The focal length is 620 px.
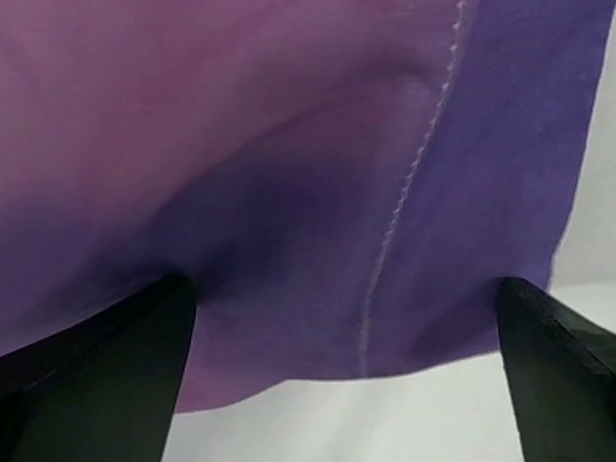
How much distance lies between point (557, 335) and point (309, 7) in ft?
0.265

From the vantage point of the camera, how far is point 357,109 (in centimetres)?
14.1

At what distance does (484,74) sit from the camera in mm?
142

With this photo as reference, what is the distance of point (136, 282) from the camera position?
157mm

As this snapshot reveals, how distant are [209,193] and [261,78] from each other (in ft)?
0.100

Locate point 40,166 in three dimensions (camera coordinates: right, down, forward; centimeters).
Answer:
(-5.7, -1.4, 13.8)

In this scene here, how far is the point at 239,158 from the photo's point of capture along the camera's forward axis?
0.144m

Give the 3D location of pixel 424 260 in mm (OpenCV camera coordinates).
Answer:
(31, 8, 165)

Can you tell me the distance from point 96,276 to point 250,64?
6.3cm

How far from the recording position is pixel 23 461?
8.2 centimetres

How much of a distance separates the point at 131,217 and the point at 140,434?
5.0cm

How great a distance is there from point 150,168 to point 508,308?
0.281 ft

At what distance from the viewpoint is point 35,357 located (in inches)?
3.94

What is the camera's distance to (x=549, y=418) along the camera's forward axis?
0.345ft

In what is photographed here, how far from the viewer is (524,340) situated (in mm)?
122

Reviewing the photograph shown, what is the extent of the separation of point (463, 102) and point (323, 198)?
4.0 cm

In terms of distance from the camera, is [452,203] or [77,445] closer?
[77,445]

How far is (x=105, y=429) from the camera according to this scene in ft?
0.348

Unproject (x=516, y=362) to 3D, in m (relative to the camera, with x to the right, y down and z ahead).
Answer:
(0.044, 0.028, 0.129)
